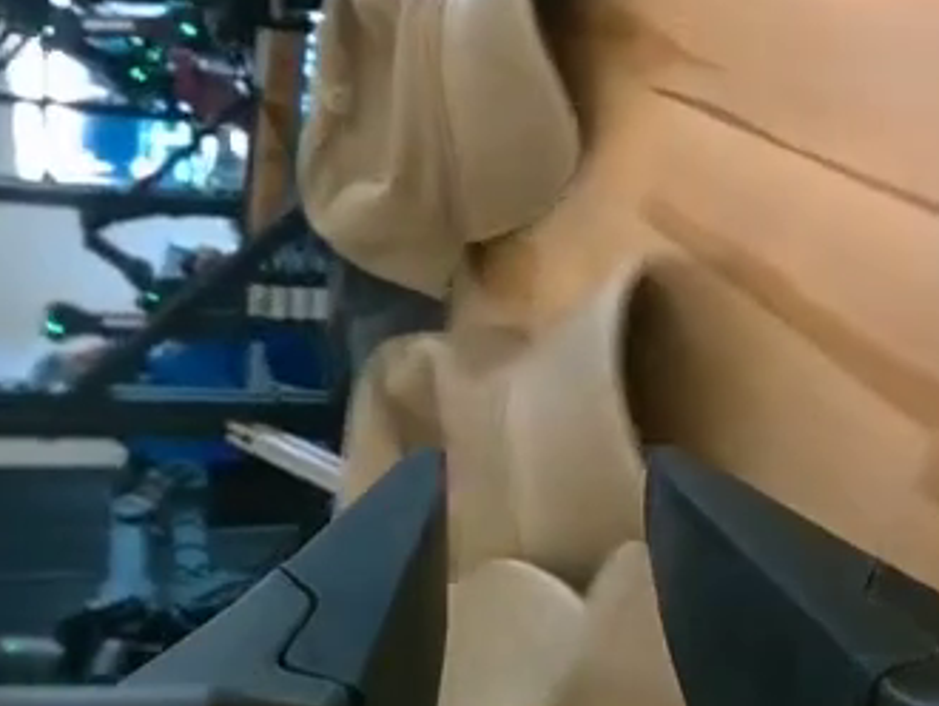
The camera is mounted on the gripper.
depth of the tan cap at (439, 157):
42.7 cm.
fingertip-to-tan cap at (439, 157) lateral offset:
Left by 2.9 cm.
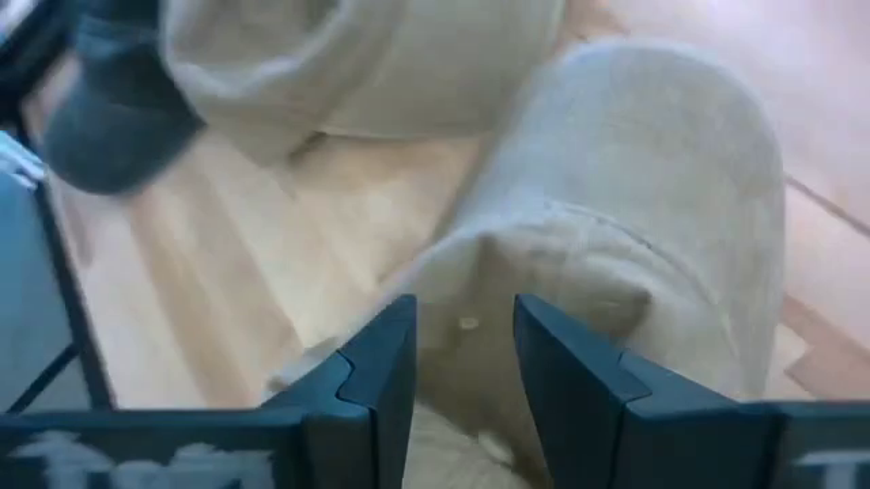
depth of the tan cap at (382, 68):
21.5 cm.
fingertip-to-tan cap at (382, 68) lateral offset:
Left by 3.6 cm.
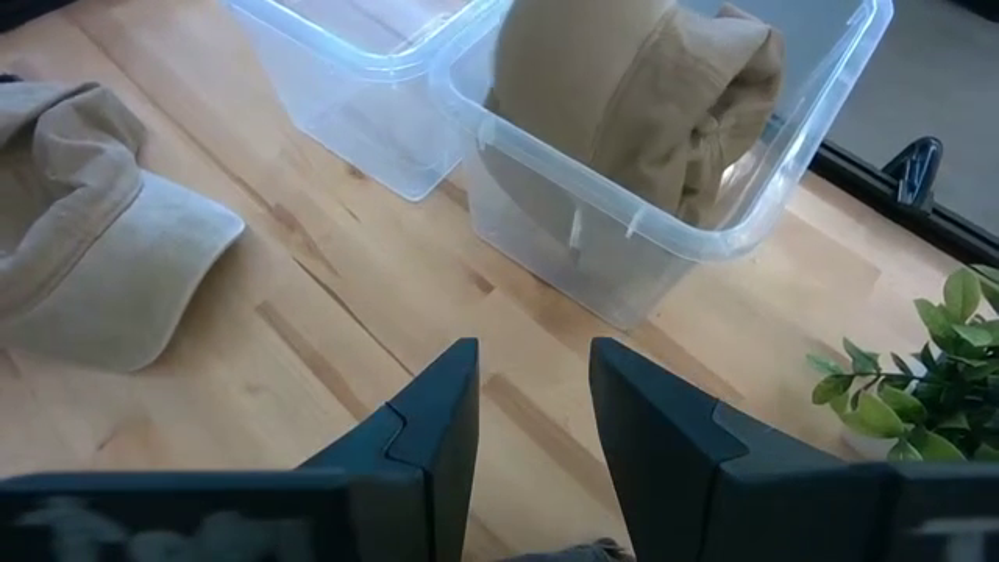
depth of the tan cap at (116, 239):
32.6 cm.
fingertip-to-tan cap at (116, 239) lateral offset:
Left by 25.8 cm.
